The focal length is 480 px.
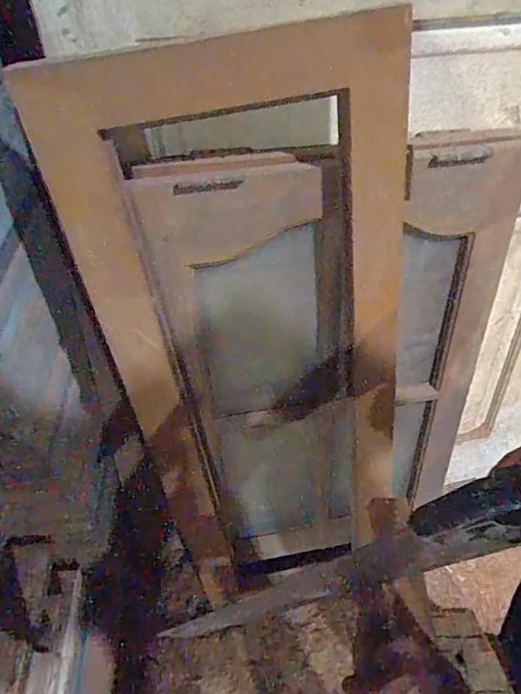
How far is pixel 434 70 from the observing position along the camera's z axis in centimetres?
63.3

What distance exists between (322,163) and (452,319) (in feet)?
1.260

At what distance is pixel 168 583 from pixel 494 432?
841 mm

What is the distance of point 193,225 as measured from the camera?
61.8 cm

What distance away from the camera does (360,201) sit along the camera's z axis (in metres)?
0.637

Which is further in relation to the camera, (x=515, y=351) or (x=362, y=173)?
(x=515, y=351)

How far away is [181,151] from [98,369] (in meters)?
0.426

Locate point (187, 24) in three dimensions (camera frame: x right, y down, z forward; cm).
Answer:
(-8.5, -37.7, 54.3)

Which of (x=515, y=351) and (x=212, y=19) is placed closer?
(x=212, y=19)

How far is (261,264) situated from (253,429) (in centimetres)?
33.8

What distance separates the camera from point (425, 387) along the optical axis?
0.913 metres

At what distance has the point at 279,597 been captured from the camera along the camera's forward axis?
114.1 cm

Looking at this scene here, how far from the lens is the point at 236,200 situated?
0.605 metres

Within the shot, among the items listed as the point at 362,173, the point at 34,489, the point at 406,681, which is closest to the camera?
the point at 406,681

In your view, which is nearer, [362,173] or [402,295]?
[362,173]

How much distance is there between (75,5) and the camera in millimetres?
506

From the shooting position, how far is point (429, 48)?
2.004ft

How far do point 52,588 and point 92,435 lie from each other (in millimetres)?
307

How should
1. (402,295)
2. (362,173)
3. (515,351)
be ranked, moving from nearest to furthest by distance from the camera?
(362,173) < (402,295) < (515,351)

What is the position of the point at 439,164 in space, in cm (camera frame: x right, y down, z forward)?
(23.7, -24.3, 62.4)

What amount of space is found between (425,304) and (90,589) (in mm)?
864

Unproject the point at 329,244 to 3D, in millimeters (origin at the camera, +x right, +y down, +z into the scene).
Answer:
(100, -149, 684)

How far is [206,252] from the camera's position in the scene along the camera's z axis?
65.2 cm
